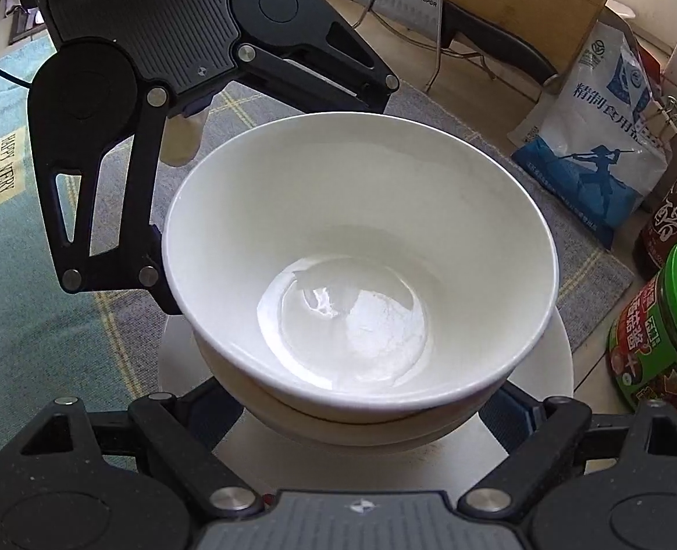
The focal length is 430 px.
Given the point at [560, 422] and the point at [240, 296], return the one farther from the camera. the point at [240, 296]
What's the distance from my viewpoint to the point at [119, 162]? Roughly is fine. 31 cm
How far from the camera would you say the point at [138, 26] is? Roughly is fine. 13 cm
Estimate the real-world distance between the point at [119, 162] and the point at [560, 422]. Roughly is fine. 34 cm
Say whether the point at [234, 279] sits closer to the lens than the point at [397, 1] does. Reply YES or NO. YES
